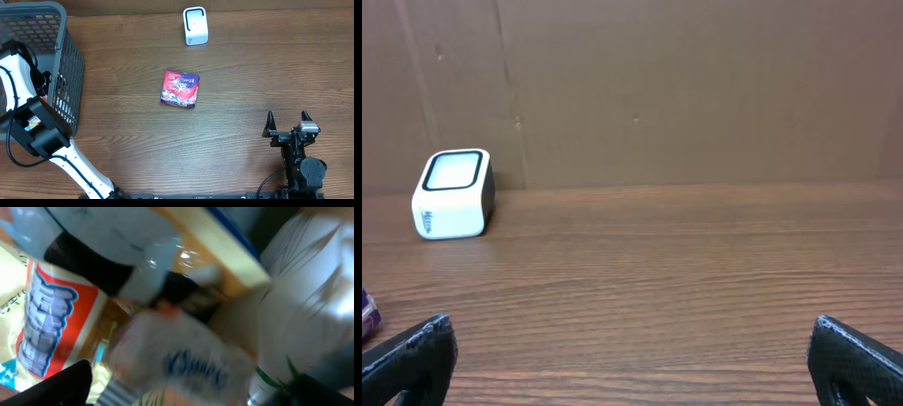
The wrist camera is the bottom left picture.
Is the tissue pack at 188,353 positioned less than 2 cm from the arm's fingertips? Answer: no
